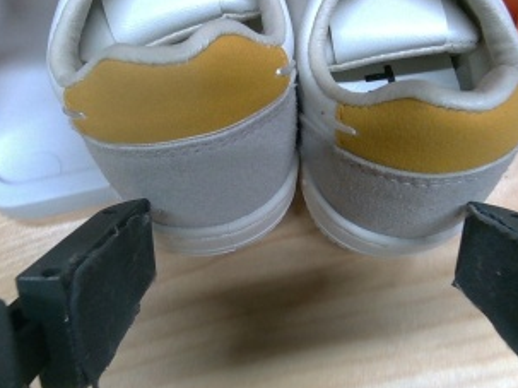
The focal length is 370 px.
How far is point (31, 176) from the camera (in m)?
0.139
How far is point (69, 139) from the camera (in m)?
0.145
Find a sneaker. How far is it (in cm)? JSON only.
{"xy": [173, 65], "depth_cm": 6.3}
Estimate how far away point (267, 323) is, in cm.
13.1
